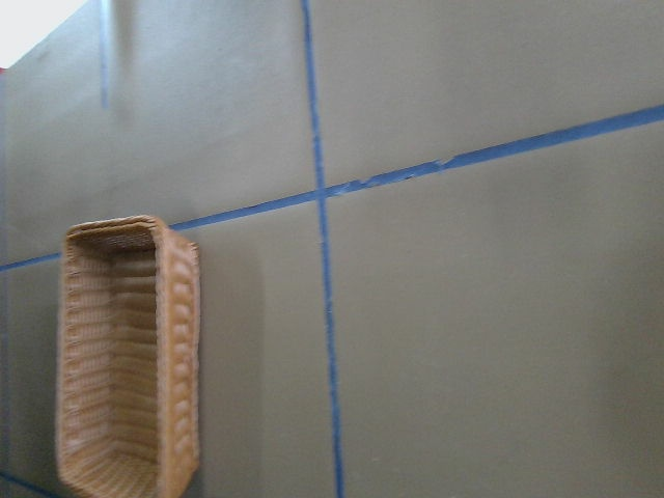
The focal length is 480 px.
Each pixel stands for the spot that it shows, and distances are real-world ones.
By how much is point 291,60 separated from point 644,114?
32.9 centimetres

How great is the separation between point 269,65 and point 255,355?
1.031 ft

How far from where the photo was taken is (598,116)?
0.330 m

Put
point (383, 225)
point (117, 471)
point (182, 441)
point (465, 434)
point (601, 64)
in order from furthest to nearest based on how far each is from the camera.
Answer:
1. point (117, 471)
2. point (182, 441)
3. point (383, 225)
4. point (465, 434)
5. point (601, 64)

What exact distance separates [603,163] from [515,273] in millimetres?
97

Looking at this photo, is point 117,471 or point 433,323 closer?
point 433,323

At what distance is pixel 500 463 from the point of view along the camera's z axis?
36.5 cm

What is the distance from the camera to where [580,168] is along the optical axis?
1.103 ft

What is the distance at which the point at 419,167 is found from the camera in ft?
1.346

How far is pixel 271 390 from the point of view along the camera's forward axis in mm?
507

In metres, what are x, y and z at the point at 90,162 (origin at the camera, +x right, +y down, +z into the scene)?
(-0.379, -0.133, 0.749)

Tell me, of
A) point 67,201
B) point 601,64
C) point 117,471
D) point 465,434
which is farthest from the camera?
point 67,201

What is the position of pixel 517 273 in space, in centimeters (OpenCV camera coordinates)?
(13.8, 2.0, 36.1)

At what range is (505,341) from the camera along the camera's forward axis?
0.365m

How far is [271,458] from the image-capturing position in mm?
505

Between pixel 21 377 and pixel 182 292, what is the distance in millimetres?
564

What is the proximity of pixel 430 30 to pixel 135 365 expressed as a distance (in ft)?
1.780

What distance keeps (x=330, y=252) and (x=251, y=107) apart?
0.196 m

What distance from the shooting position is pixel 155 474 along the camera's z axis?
594mm

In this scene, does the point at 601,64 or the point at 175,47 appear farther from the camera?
the point at 175,47

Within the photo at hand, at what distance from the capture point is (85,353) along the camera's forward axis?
661 mm

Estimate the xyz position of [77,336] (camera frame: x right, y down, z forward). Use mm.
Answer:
(-350, 122, 656)

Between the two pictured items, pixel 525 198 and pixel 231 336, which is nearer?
pixel 525 198
